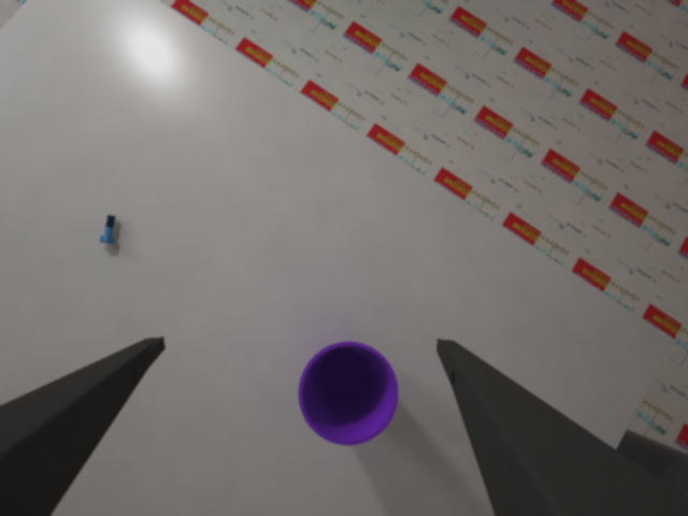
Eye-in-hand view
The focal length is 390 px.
What's the camera depth reading for the cup @ (348, 393)? (Unit: cm) Answer in JSON. -> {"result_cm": 39}
Give the depth of the bolt @ (109, 230) relative to the camera. (Unit: cm) Answer in JSON. -> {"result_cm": 39}
Could you figure out which of the spot at (287, 47) and the spot at (439, 272) is farther away? Answer in JSON. -> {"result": "spot at (287, 47)"}
Report the depth value at the spot at (16, 331). (Unit: cm) Answer in JSON. -> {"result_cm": 39}
Where along the depth axis is the spot at (325, 204), counting from the camera? (Unit: cm) Answer in JSON. -> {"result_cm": 42}
